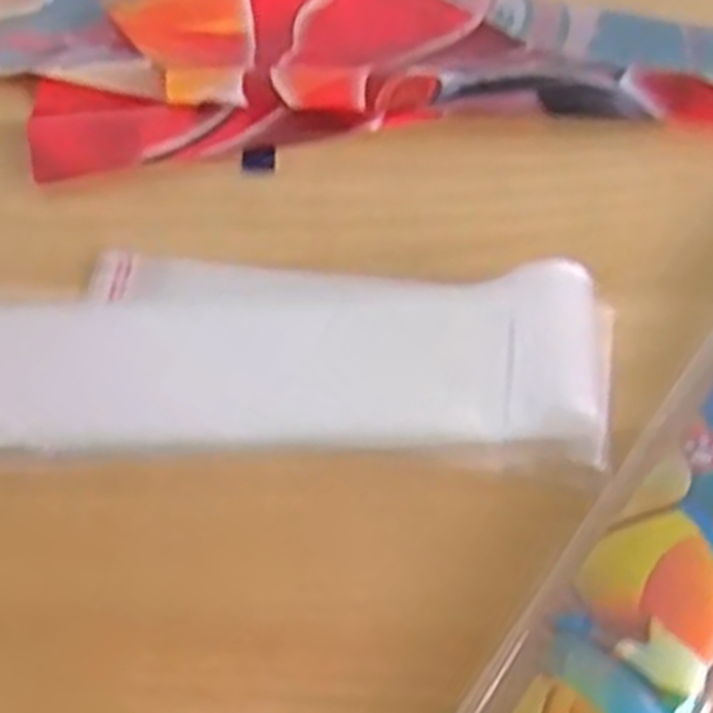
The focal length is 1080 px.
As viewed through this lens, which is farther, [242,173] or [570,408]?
[242,173]

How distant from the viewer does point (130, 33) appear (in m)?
0.717

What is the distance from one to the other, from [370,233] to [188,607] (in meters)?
0.265

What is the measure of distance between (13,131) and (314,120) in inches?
7.39

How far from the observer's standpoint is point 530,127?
66.1cm

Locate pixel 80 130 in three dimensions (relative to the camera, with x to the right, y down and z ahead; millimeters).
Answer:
(-170, -139, 664)

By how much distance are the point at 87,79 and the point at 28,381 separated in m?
0.255

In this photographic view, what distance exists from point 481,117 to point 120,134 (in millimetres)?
219

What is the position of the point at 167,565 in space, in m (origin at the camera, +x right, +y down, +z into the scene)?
(-0.084, 0.093, 0.470)

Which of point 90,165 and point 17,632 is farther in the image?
point 90,165

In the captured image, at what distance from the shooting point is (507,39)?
72.0 cm

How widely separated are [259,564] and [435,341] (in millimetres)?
143

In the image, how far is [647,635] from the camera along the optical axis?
1.408ft

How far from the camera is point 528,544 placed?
0.468 m

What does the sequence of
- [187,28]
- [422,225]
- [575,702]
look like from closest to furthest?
[575,702] < [422,225] < [187,28]

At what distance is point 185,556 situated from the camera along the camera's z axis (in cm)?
47.5

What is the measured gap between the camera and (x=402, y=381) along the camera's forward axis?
52.5 cm

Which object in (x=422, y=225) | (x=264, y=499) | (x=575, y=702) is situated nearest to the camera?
(x=575, y=702)

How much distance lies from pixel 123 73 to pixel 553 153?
278 millimetres

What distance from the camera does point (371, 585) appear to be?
18.39 inches

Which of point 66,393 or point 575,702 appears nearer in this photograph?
point 575,702

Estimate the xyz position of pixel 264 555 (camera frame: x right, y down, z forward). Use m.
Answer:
(-0.042, 0.090, 0.479)

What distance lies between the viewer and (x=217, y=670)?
1.445 ft
